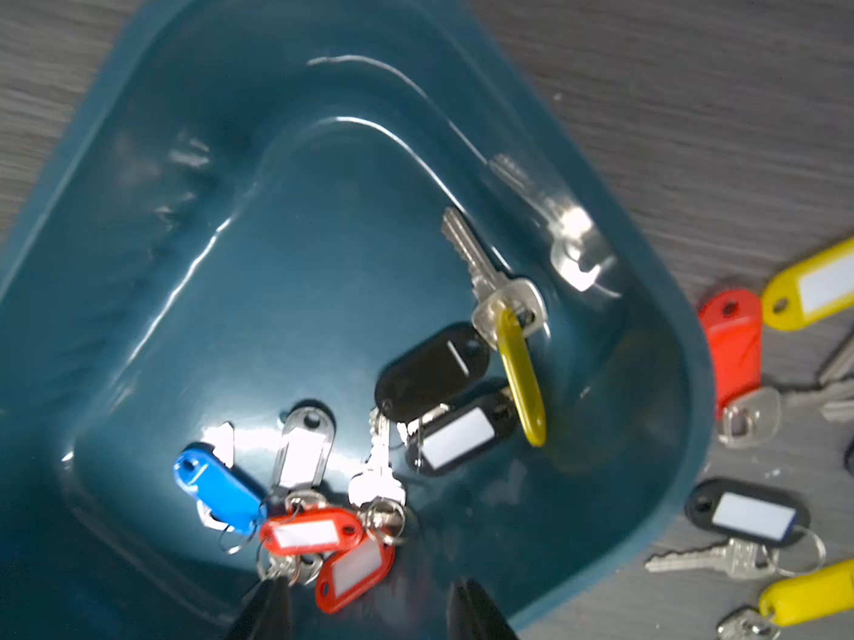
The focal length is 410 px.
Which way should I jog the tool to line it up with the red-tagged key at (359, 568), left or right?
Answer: Left
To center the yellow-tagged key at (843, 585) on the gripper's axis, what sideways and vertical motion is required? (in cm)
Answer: Right 19.7 cm and down 6.9 cm
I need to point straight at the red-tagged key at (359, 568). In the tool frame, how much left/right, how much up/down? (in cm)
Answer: Left 1.1 cm and down 7.2 cm
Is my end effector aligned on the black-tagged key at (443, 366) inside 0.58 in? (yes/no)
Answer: No
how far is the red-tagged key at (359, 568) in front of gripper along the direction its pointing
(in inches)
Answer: 2.5 in
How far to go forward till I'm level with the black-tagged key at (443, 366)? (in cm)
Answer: 8.1 cm
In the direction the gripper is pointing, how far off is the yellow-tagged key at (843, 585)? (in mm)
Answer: 56 mm
